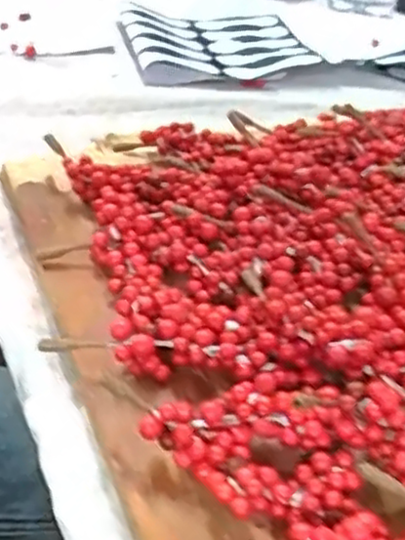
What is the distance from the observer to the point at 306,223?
0.323 m

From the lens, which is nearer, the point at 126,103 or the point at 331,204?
the point at 331,204

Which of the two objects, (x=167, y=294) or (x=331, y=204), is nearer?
(x=167, y=294)

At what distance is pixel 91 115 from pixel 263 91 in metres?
0.134

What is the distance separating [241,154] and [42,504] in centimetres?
27.3

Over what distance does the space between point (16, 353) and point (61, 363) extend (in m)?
0.024

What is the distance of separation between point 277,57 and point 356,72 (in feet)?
0.203

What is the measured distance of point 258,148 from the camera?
0.359 m

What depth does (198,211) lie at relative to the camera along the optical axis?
1.045 ft

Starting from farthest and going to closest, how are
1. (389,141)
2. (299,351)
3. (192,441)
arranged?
(389,141), (299,351), (192,441)

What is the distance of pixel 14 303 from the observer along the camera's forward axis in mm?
302

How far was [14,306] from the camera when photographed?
0.987ft

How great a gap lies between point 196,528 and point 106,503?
36 mm

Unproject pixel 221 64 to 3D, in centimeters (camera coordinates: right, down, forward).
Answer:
(1.4, -15.7, 54.3)

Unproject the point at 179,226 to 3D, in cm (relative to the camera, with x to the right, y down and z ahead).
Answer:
(-1.1, -1.9, 31.3)

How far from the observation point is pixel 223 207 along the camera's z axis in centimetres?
31.8

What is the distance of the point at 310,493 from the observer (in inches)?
8.32

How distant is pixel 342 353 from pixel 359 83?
13.27 inches

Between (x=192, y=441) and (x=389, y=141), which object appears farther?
(x=389, y=141)

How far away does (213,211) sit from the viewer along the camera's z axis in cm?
31.7

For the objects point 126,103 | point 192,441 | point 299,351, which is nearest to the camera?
point 192,441

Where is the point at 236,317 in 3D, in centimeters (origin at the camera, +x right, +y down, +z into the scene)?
(1.3, 1.8, 26.6)

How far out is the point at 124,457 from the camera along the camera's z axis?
0.229 meters
